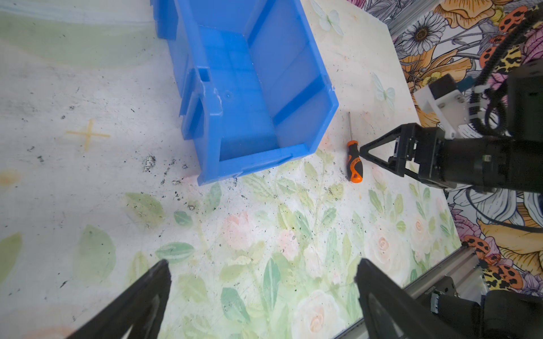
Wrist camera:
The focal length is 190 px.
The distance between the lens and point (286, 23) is 24.7 cm.
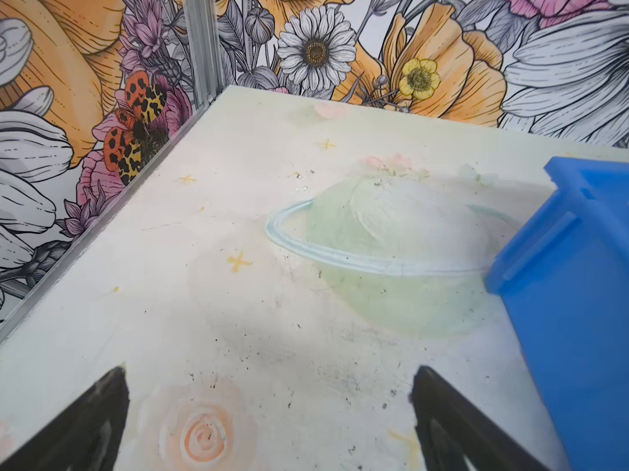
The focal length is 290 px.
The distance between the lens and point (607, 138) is 48.9 cm.
